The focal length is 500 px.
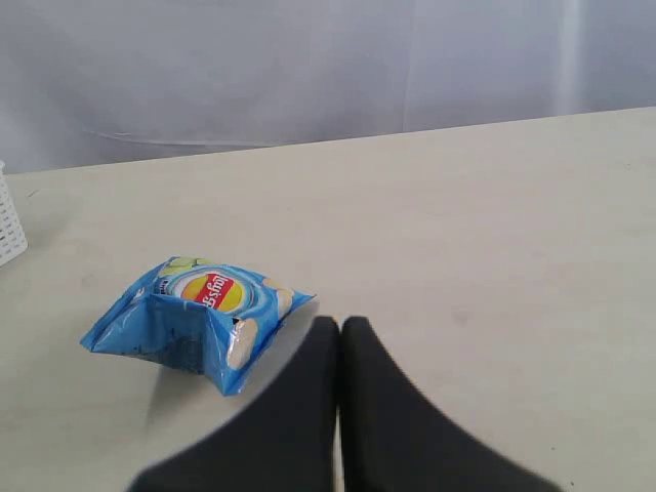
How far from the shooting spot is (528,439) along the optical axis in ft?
0.938

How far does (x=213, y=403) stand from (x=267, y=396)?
27.6cm

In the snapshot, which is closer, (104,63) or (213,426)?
(213,426)

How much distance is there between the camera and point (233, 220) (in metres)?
0.528

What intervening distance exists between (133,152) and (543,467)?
767 mm

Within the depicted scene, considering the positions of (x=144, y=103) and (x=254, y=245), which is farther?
(x=144, y=103)

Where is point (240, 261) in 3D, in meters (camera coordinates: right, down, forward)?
(-0.079, 0.033, 0.462)

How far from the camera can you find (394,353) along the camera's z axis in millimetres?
349

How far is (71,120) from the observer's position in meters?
0.817

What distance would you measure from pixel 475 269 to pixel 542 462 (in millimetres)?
167

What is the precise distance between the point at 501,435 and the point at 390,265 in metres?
0.171

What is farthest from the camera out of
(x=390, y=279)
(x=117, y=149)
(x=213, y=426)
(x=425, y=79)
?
(x=117, y=149)

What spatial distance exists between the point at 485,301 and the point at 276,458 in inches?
13.60

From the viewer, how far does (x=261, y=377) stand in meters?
0.346

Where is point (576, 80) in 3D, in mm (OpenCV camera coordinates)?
(366, -213, 747)

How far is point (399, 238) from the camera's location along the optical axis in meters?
0.464

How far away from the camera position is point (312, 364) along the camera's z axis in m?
0.091

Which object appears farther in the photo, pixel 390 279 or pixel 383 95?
pixel 383 95

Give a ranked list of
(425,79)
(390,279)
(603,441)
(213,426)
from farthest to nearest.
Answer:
1. (425,79)
2. (390,279)
3. (213,426)
4. (603,441)

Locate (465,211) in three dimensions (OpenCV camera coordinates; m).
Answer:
(0.134, -0.013, 0.486)

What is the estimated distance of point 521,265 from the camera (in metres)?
0.411

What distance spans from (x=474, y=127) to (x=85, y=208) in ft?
1.582

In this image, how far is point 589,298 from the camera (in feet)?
1.217
